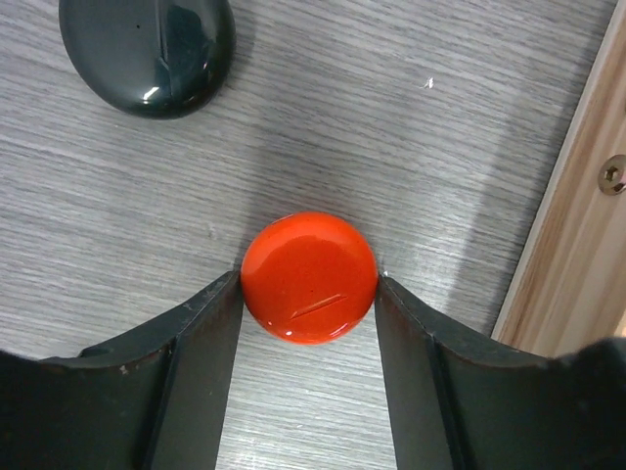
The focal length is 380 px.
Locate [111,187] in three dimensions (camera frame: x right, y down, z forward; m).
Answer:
(-0.072, -0.017, 0.135)

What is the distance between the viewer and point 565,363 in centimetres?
4.1

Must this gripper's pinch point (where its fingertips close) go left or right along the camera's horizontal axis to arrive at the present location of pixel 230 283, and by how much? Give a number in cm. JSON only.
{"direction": "left", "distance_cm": 2.6}

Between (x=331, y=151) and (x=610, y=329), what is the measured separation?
10.1 cm

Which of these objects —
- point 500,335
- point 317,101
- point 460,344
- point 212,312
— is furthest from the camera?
point 500,335

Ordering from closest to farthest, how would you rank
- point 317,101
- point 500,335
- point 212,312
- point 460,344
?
point 460,344, point 212,312, point 317,101, point 500,335

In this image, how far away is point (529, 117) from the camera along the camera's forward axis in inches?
5.36

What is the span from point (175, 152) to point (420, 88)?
0.286ft

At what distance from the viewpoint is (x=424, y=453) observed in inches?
3.34

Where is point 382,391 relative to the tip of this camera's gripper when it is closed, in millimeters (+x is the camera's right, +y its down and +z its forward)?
(33, 51, 20)

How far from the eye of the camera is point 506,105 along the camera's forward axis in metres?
0.134

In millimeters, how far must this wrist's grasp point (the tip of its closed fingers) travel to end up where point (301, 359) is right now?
37

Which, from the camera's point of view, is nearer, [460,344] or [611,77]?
[460,344]

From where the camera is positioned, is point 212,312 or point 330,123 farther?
point 330,123

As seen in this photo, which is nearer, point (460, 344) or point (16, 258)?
point (460, 344)

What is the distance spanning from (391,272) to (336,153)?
52 millimetres

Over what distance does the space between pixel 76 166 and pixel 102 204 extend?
0.049 feet

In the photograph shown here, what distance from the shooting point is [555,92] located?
0.134 m

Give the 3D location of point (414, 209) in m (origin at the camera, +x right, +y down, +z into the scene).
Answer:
(0.038, -0.010, 0.144)

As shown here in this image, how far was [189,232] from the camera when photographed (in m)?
0.142

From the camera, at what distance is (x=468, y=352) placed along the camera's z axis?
0.243 ft

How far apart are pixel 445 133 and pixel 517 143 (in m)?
0.028

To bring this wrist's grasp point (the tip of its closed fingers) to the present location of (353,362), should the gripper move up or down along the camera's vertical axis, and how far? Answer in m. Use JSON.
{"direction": "down", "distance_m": 0.037}

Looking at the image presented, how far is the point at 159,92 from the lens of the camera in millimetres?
110

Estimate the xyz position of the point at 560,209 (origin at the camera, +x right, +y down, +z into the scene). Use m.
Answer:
(0.089, -0.010, 0.136)

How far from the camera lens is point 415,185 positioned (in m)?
0.141

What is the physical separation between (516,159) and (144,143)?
134 millimetres
